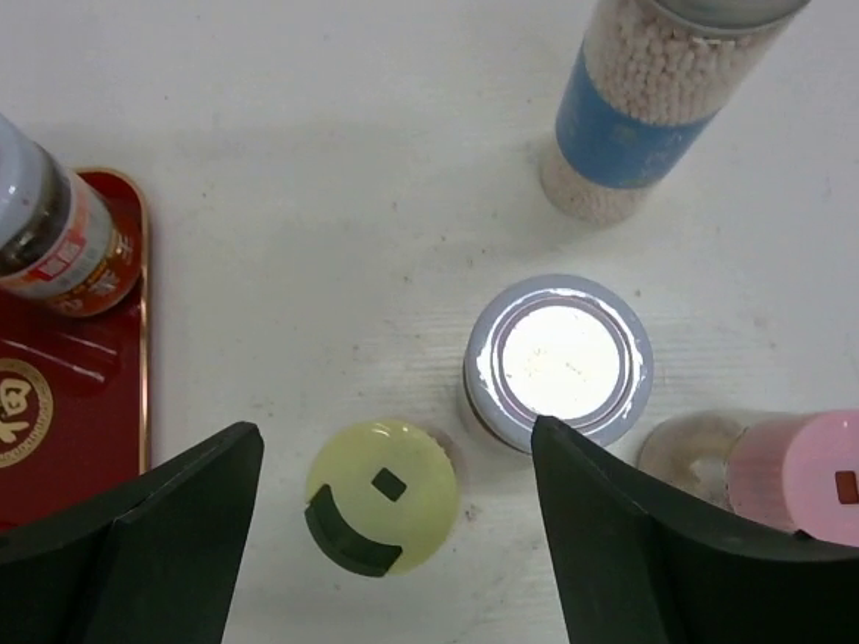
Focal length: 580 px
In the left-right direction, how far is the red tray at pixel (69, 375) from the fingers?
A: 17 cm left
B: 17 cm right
A
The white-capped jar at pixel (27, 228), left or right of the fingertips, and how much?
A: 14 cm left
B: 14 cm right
A
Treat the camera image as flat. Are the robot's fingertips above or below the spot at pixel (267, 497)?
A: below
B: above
B
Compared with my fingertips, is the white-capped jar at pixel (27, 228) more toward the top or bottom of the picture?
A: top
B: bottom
A
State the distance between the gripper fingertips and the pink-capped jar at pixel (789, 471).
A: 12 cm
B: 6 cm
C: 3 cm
A
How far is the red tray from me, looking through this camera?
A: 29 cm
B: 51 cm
A
